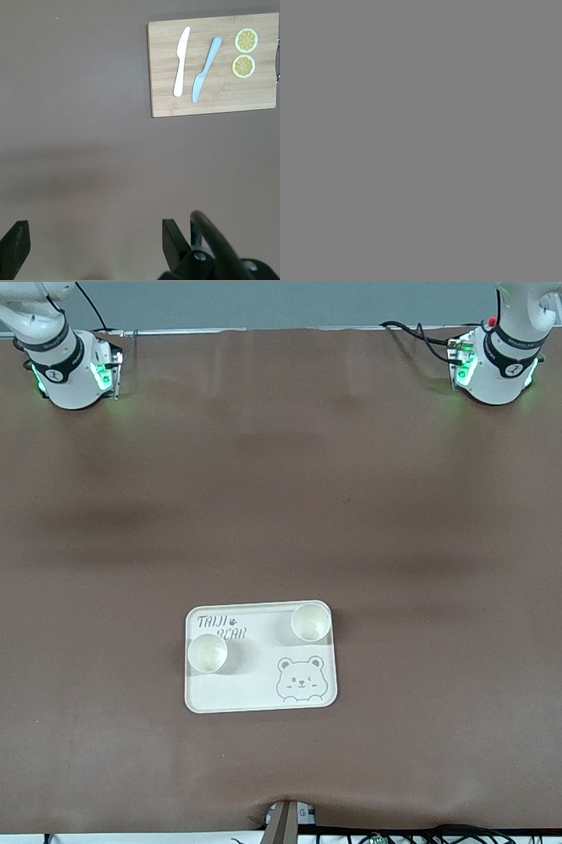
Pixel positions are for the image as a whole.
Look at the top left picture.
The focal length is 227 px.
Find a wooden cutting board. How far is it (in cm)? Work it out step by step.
Pixel: (167, 99)
Edge pixels: (212, 17), (219, 113)
Size in the image = √((219 - 212)² + (113 - 17)²) = 96 px
Actual size ≈ 24.0 cm
Distance from the camera = focal length × actual size / size in the image = 227 × 24.0 / 96 = 56.8 cm
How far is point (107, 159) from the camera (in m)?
0.619
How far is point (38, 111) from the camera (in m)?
0.597
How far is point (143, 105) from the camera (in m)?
0.599
